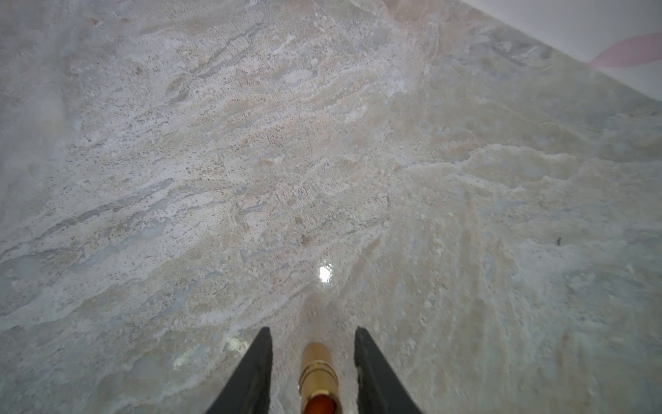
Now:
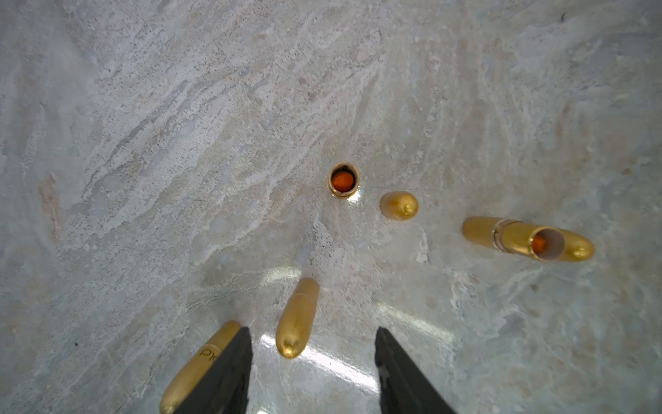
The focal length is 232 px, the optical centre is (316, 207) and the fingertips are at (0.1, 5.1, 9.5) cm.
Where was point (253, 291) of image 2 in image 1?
out of view
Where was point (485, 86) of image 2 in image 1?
[486, 287]
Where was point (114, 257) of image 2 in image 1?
out of view
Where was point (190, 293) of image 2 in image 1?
out of view
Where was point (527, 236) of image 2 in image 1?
out of view
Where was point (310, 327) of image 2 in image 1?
out of view
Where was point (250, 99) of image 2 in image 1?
[236, 221]
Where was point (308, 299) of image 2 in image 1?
out of view
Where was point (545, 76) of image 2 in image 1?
[544, 294]
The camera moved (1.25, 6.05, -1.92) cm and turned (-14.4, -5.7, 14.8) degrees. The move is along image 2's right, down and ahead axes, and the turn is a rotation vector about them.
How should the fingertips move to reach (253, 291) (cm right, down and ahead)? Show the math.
Same point in image 1: out of view, so can't triangulate
Estimated depth ≈ 18.7 cm
Right of the camera ≈ -5.1 cm
Down from the camera ≈ 6.3 cm
Offset = (right, down, depth) − fingertips = (-5.1, 6.3, 18.7) − (0.1, 5.1, 9.5) = (-5.2, 1.2, 9.2) cm
Is that point where the fingertips would close? no
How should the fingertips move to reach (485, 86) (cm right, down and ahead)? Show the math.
Same point in image 1: (486, 287)
Lens distortion: small, but non-square pixels can throw off triangulation
Estimated depth ≈ 16.8 cm
Right of the camera ≈ 12.3 cm
Down from the camera ≈ -8.2 cm
Offset = (right, down, depth) − fingertips = (12.3, -8.2, 16.8) − (0.1, 5.1, 9.5) = (12.2, -13.3, 7.3) cm
Is that point where the fingertips would close? no
